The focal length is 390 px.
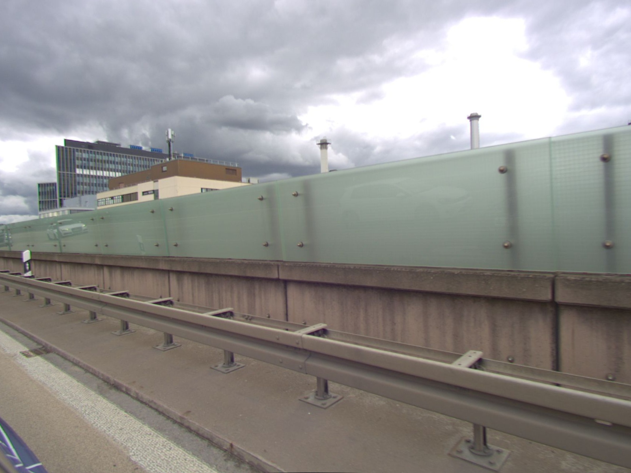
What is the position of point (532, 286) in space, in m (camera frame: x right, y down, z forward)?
(1.67, 0.37, 3.03)

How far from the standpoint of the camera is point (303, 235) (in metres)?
4.79

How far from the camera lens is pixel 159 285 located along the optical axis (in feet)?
23.7

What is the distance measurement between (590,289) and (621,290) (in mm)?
173

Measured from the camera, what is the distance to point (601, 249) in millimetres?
2945

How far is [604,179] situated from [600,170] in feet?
0.22

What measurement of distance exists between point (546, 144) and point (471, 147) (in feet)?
1.84

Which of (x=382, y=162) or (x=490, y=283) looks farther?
(x=382, y=162)

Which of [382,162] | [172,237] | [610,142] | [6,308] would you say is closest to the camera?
[610,142]

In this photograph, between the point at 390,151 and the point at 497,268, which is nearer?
the point at 497,268

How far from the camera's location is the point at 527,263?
3.18 meters

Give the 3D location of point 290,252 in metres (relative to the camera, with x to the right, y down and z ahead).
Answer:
(-0.32, 0.20, 4.95)

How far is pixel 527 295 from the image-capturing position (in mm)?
3082

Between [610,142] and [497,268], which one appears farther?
[497,268]

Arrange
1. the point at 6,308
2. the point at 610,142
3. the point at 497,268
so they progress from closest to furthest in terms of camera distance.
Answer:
1. the point at 610,142
2. the point at 497,268
3. the point at 6,308

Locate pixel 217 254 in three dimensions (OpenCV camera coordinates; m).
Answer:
(-1.48, 0.27, 5.95)

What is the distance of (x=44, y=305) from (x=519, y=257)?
30.6 feet

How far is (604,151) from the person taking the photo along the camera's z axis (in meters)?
2.73

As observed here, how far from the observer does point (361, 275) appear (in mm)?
4088

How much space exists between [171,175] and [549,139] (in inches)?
3243

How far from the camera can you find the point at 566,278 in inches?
115

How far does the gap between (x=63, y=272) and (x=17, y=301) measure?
147 centimetres

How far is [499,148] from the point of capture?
3.30 metres
